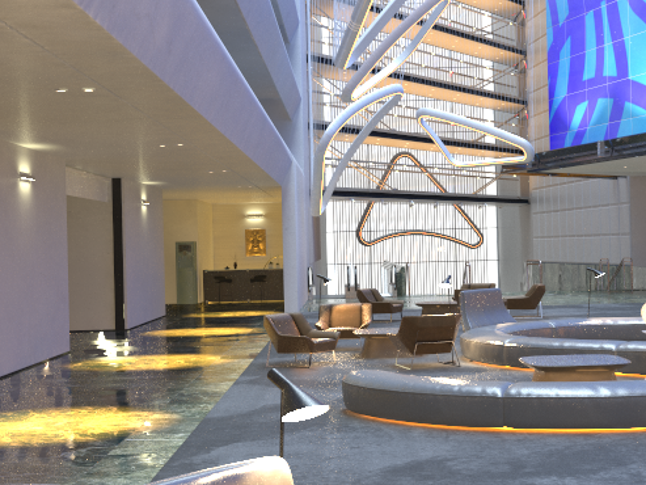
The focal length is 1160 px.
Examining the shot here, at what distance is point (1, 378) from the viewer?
55.4ft

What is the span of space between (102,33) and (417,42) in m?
22.5

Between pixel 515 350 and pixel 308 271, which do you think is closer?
pixel 515 350

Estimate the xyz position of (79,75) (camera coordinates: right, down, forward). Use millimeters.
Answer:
(-2323, -1596, 11206)

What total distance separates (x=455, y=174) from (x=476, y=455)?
4457 centimetres

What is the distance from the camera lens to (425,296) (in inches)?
1531

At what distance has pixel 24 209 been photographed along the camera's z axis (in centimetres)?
1830

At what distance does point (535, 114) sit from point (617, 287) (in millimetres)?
14134

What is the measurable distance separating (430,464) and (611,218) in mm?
40198

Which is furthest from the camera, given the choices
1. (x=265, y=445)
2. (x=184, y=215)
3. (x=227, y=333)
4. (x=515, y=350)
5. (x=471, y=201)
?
(x=471, y=201)

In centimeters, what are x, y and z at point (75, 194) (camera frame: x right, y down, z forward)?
(-489, -95, 2325)

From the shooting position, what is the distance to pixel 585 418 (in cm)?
1041

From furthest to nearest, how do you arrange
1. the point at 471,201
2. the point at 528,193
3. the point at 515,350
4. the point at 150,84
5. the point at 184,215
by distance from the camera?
the point at 528,193 > the point at 471,201 > the point at 184,215 > the point at 515,350 > the point at 150,84

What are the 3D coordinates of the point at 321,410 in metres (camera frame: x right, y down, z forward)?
(0.00, 0.62, 4.31)

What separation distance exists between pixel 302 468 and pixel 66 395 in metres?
6.19

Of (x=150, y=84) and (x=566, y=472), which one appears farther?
(x=150, y=84)

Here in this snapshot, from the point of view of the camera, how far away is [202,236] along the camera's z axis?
4016 centimetres

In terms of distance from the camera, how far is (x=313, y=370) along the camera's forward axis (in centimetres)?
1656

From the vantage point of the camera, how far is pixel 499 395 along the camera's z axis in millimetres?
10643

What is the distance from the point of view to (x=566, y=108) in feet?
131

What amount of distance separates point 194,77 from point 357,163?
3375cm

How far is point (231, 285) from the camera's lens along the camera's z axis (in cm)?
3889

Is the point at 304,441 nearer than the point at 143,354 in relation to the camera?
Yes
